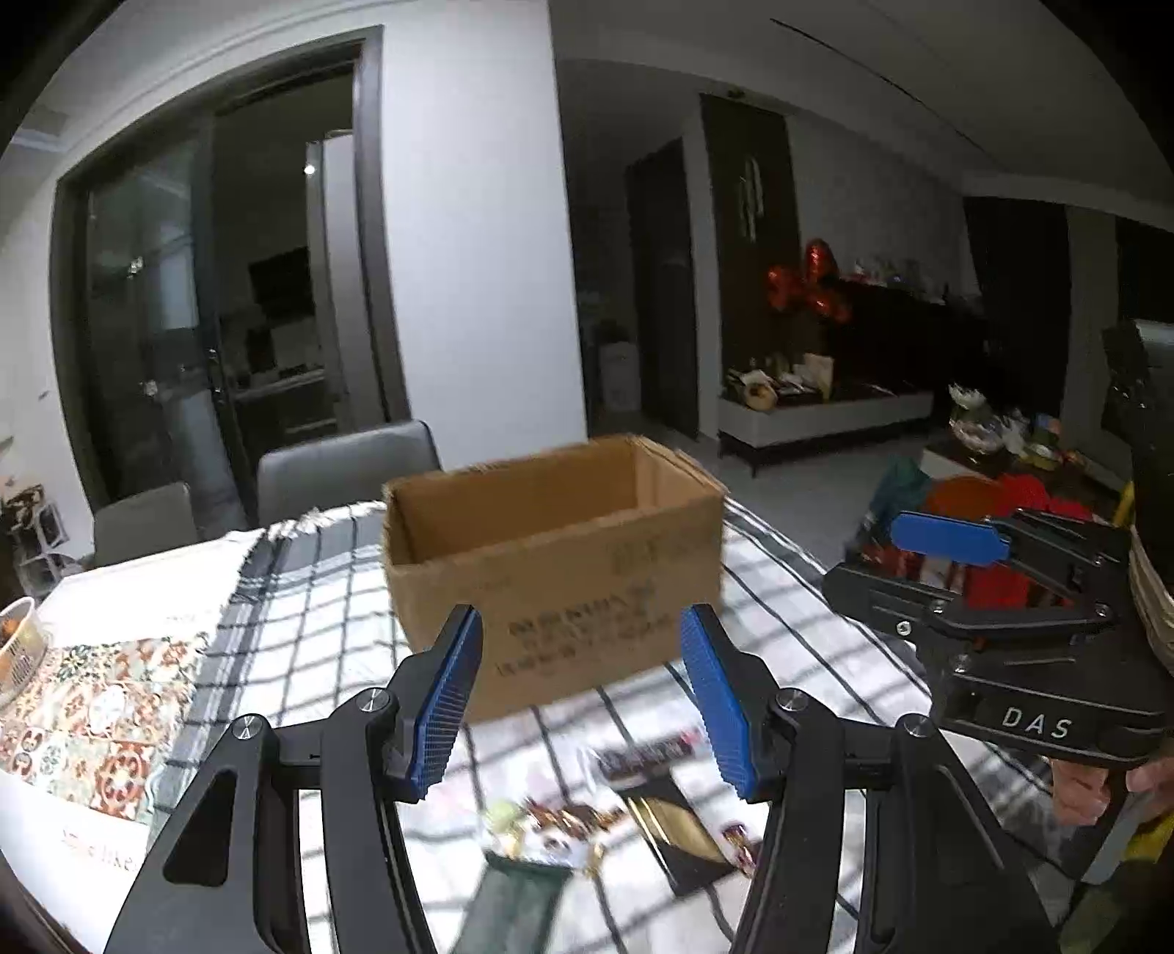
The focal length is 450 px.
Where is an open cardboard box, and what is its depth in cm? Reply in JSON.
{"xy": [557, 557], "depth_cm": 26.8}
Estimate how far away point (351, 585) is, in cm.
49.1
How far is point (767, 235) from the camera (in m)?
2.217
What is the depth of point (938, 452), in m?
1.512
